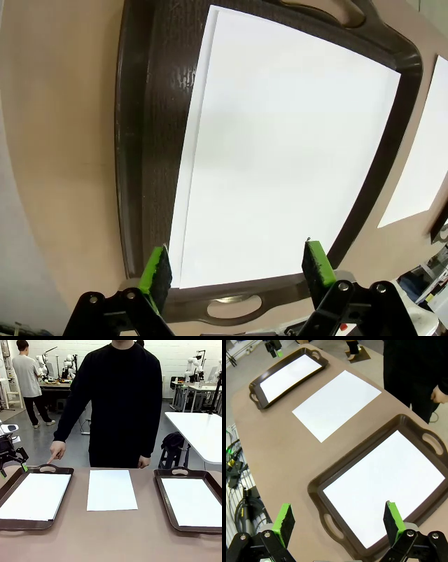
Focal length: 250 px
Which lies at the greater depth: pixel (357, 47) or pixel (279, 237)?
pixel (279, 237)
From the camera's point of view, is the sheet beneath at (188, 182) more than 100 mm away?
yep
Work out how far pixel (214, 112) is from the camera's viewpoint.
193 mm
Which one's further back, pixel (279, 114) or pixel (81, 60)?
pixel (279, 114)
Along the viewing direction, how far away is pixel (314, 94)?
208 mm
So how far away from us is pixel (130, 55) in this picture?
143 mm
Please determine how far apart pixel (130, 55) and the sheet beneath at (188, 182) are.
116 mm
